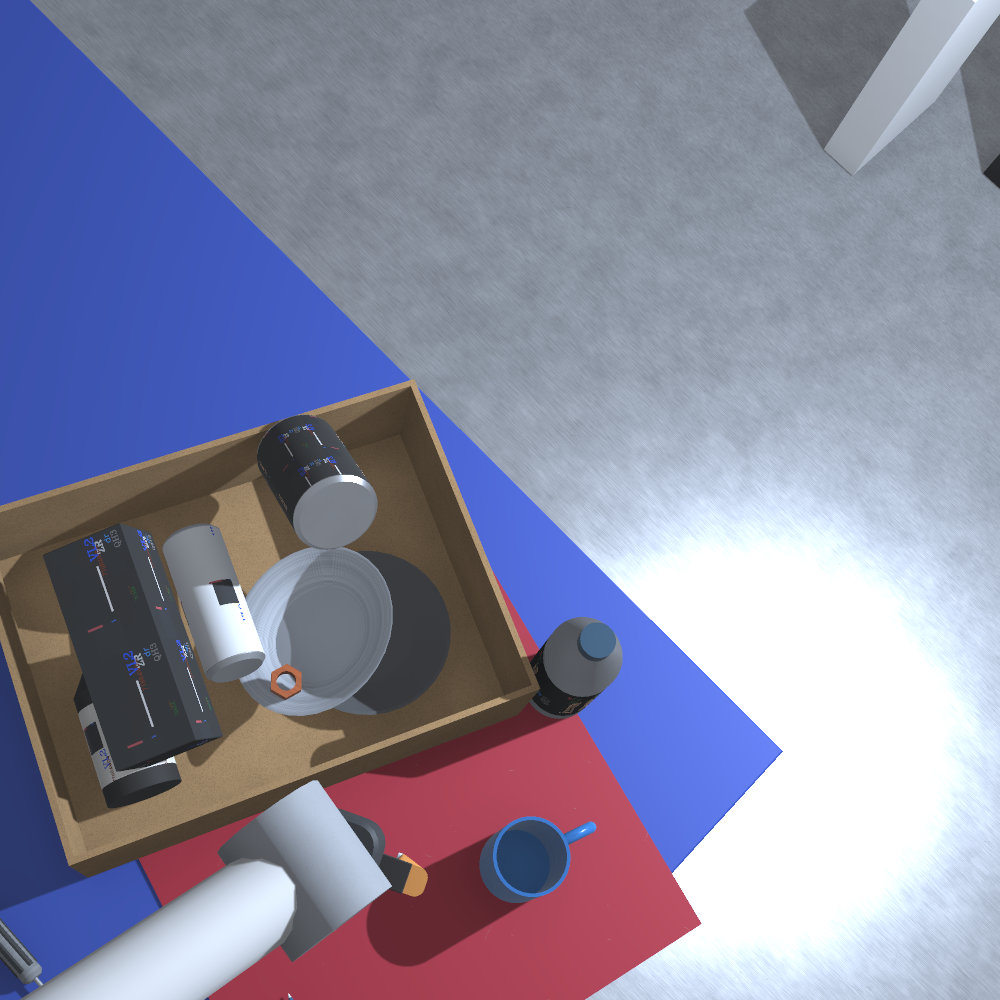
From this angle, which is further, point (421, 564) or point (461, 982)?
point (421, 564)

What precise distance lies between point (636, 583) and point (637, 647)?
0.808 metres

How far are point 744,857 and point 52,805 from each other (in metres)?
1.201

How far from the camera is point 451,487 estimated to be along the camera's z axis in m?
1.236

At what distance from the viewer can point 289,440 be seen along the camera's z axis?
119.8cm

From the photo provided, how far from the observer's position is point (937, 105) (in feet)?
8.300

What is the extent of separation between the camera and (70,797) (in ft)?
3.982

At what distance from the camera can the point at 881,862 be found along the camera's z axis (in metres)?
2.059

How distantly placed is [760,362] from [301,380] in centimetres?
111.9

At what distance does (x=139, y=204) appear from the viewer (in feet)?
4.641

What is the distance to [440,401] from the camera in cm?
219.5

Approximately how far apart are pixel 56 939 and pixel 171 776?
167 millimetres

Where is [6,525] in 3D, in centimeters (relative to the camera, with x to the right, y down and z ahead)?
(-42.1, 2.2, 119.9)

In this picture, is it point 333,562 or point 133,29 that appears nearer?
point 333,562

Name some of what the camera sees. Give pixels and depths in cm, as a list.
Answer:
- bottle (575, 666): 117.4 cm
- plate (318, 628): 124.6 cm

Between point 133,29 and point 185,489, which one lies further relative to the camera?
point 133,29

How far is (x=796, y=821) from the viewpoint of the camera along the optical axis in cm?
206.0

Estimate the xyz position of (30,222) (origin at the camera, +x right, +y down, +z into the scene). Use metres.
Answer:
(-0.464, -0.274, 1.390)
